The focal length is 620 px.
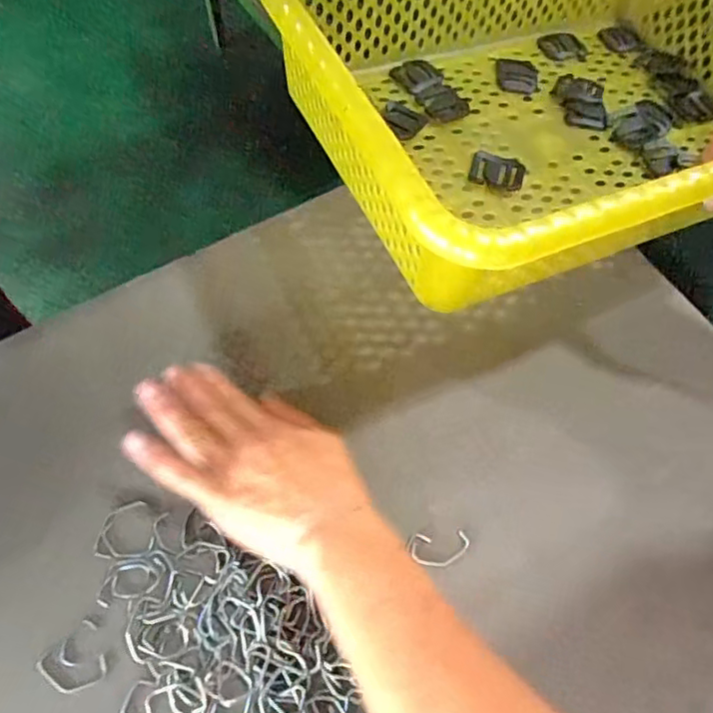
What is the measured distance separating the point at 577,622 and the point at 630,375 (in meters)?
0.168

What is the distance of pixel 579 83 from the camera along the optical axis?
0.461 metres

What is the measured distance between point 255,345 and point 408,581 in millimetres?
206

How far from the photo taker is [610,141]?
0.434 metres

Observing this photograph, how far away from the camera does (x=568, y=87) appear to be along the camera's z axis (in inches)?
18.04

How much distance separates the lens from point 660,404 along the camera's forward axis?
0.416 m

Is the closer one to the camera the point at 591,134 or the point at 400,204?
the point at 400,204

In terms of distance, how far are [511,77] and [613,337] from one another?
0.204 metres

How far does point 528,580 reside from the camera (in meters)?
0.366

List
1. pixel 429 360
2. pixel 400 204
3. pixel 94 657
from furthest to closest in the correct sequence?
pixel 429 360
pixel 94 657
pixel 400 204

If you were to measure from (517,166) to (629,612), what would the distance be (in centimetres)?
28.3

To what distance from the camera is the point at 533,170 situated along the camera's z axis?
41.0 centimetres

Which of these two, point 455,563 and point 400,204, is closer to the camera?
point 400,204

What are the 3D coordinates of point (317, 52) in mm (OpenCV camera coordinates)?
(-20, -154, 313)

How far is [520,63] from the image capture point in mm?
465

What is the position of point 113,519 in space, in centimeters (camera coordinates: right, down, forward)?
(-14.6, 9.8, 37.2)

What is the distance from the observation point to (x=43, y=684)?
0.334 meters

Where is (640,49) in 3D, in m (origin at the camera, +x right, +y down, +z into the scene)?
(0.227, -0.245, 0.494)

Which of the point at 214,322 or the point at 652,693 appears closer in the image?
the point at 652,693

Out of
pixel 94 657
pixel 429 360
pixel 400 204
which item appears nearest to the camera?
pixel 400 204

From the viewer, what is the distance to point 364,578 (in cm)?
28.4

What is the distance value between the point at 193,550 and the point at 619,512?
0.864 ft

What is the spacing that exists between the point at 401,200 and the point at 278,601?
0.759 feet
